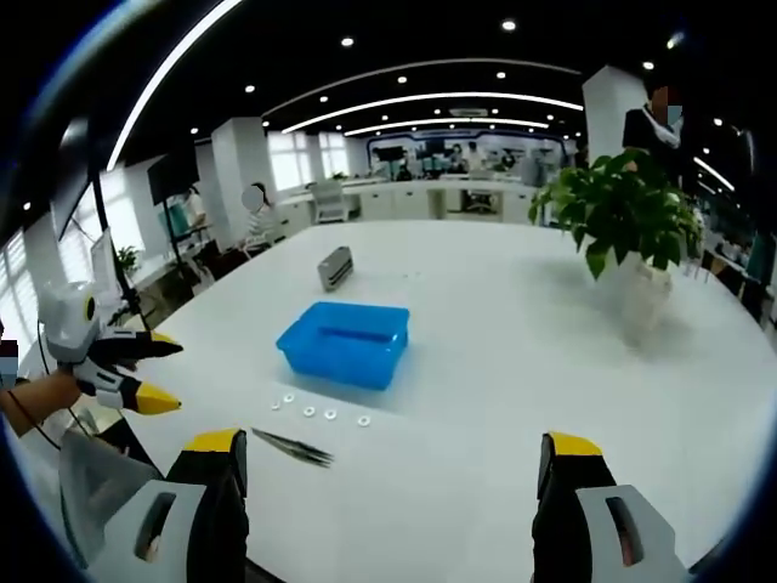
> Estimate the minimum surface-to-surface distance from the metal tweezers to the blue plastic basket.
approx. 9.7 cm
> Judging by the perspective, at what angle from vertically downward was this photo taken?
approx. 62 degrees
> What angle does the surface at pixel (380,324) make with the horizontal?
approx. 80 degrees
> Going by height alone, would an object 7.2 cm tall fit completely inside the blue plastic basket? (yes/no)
no
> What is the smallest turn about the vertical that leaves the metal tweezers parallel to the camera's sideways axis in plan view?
approx. 16 degrees
